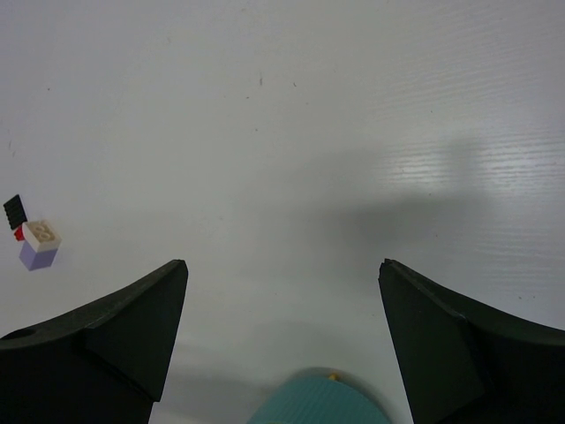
What distance is point <124, 94> from the camera at? Round it.
Answer:
Around 0.44 metres
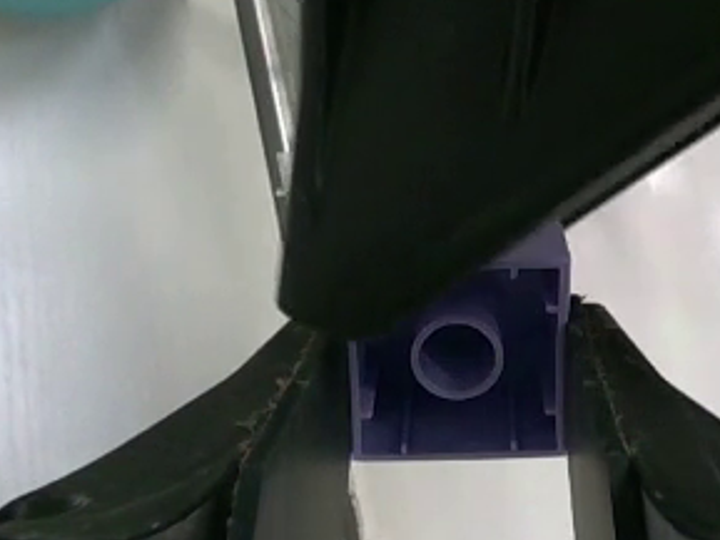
What distance is point <639, 309> from the camera at? Round it.
Answer:
Around 0.57 metres
